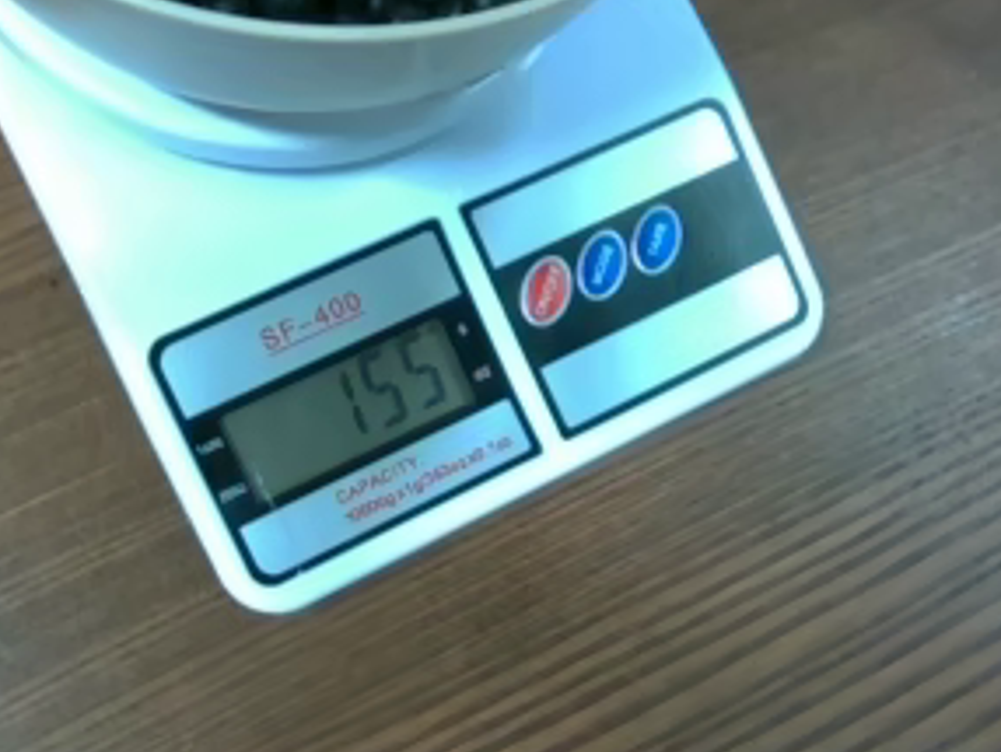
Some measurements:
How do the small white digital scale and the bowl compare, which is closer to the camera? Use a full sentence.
In the comparison between the small white digital scale and the bowl, the closer to the camera is the bowl.
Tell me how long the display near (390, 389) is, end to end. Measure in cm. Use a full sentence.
At full length, the display near (390, 389) measures close to 5.1 centimeters.
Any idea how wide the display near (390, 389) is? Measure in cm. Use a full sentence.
The physical width of the display near (390, 389) comes out to 2.1 centimeters.
